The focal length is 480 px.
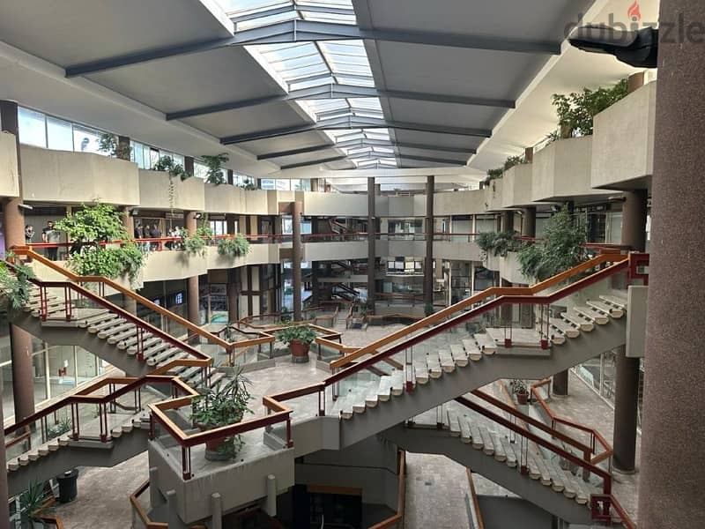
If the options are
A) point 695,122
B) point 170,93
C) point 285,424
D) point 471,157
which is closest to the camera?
point 695,122

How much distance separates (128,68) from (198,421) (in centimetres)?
925

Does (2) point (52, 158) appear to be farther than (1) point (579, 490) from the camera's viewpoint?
Yes

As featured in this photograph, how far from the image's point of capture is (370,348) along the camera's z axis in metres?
9.09

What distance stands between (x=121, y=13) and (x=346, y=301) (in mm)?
20165

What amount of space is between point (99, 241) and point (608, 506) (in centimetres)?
1237

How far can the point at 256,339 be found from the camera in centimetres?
1412

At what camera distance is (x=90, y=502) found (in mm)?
9523

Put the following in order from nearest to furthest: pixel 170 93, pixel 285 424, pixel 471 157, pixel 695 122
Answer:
pixel 695 122
pixel 285 424
pixel 170 93
pixel 471 157

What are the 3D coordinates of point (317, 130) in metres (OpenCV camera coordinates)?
(-1.43, -5.51, 19.59)

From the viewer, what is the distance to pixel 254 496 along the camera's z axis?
7.22 m

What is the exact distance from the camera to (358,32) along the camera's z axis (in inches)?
426

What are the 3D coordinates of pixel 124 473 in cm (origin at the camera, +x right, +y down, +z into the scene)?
(-510, 466, 1070)

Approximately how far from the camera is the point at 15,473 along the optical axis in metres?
9.09

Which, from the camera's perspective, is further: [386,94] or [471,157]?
[471,157]

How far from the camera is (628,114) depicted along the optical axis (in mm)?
6961

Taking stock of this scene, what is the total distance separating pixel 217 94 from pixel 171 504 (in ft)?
38.7

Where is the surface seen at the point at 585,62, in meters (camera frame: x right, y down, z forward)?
(4.81, -4.18, 9.87)

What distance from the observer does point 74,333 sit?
32.7ft

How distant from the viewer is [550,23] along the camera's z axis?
929 centimetres

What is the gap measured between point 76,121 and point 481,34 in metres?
11.8

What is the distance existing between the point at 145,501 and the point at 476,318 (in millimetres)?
6476

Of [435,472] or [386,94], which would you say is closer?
[435,472]
